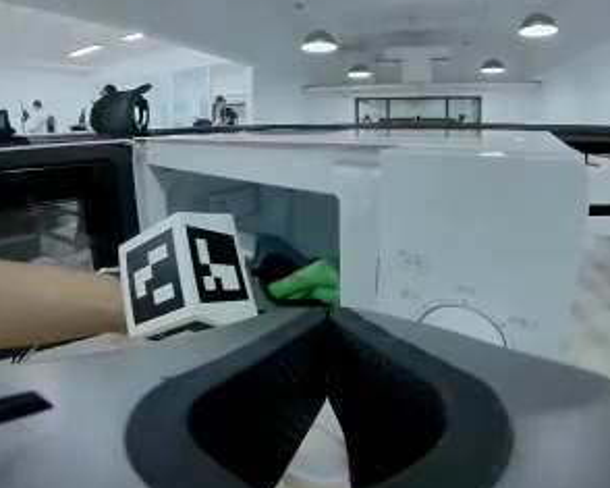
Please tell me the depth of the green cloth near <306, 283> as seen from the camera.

31.8 cm

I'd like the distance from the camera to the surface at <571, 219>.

9.3 cm

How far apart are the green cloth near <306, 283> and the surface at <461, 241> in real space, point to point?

21.0 cm

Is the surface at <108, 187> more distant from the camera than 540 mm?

no

